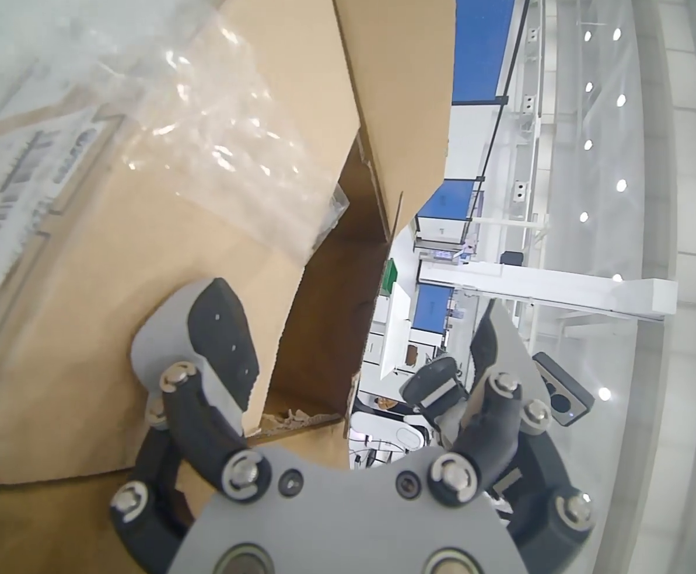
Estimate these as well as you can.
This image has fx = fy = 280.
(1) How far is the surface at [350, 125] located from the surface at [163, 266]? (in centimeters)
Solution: approximately 15.7 cm
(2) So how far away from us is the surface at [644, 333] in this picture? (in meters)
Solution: approximately 3.978 m
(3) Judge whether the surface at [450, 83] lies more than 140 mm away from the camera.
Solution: yep
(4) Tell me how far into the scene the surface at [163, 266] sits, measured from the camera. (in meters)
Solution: approximately 0.084 m
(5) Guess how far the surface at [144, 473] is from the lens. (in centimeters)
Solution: approximately 6.9 cm
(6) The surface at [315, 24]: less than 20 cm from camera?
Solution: yep
